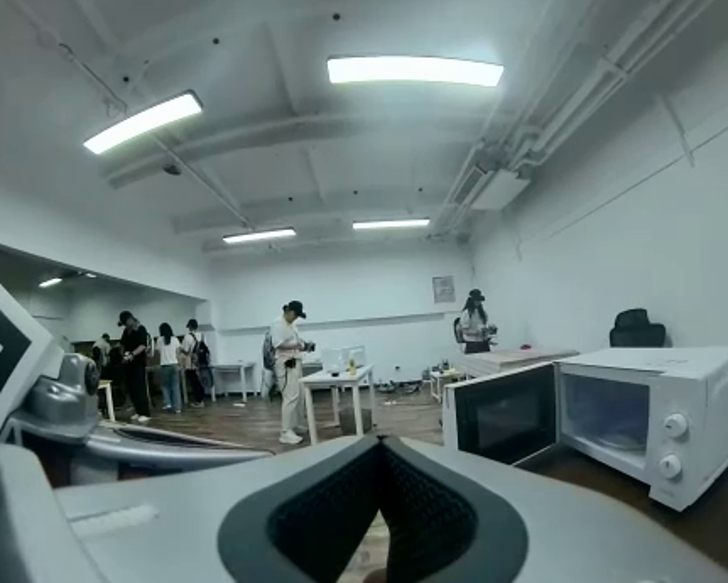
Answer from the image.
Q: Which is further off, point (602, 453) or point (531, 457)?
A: point (531, 457)
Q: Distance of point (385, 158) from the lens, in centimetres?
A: 321
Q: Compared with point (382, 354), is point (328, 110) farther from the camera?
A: No
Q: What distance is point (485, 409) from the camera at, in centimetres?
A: 51
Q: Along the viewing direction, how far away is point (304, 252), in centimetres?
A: 536
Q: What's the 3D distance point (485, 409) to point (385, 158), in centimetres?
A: 338
